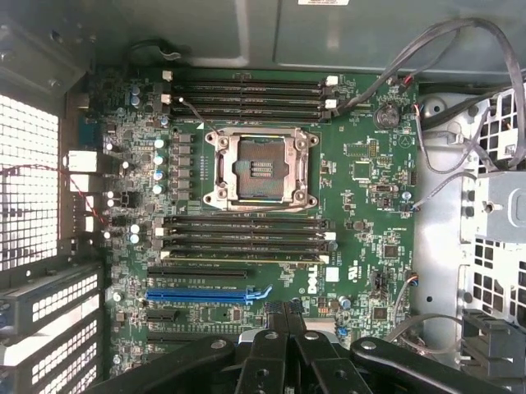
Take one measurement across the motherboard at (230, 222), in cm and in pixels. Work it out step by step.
Actual size ≈ 27.8 cm
Edge pixels: (106, 222), (413, 222)
Size in the image = 413 - 106 = 307 px
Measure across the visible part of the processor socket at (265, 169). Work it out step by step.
Actual size ≈ 8.4 cm
Edge pixels: (214, 168), (307, 170)
Size in the image = √((307 - 214)² + (170 - 168)²) = 93 px
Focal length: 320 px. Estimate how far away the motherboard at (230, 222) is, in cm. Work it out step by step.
Depth = focal length × actual size / size in the image = 320 × 27.8 / 307 = 29.0 cm
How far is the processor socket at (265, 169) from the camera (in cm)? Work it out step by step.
Depth = focal length × actual size / size in the image = 320 × 8.4 / 93 = 28.9 cm
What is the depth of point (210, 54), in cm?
28.3
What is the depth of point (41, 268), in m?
0.242
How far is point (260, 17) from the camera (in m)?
0.216
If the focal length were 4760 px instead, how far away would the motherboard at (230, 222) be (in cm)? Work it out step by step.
Depth = focal length × actual size / size in the image = 4760 × 27.8 / 307 = 431.0 cm
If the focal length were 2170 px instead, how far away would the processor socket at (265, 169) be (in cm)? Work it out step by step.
Depth = focal length × actual size / size in the image = 2170 × 8.4 / 93 = 196.0 cm
